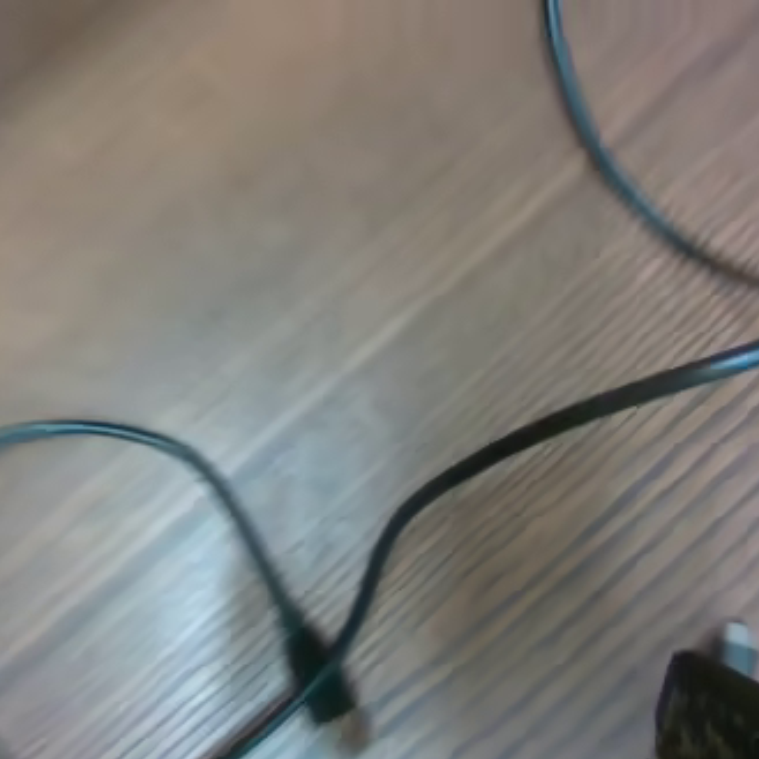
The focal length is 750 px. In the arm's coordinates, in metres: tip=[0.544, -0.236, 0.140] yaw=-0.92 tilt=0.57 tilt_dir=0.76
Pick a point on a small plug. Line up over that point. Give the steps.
Small plug: at (321, 679)
Spot straight below the gripper: (330, 586)
Gap right in the image: about -0.003 m
Gap up in the image: about -0.028 m
Image right, in the arm's axes = (cos(yaw), sin(yaw)) = (cos(-0.92), sin(-0.92)) = (0.606, -0.796)
Image up, in the arm's axes = (-sin(yaw), cos(yaw)) = (0.796, 0.606)
Move = gap right * image right + gap up * image up = -0.003 * (0.606, -0.796) + (-0.028) * (0.796, 0.606) = (-0.024, -0.015) m
New position = tip + move = (0.544, -0.236) + (-0.024, -0.015) = (0.520, -0.251) m
Length of the move = sqrt((-0.024)^2 + (-0.015)^2) = 0.028 m
Lined up to begin with (within 0.02 m)? 0.028 >= 0.02, so no
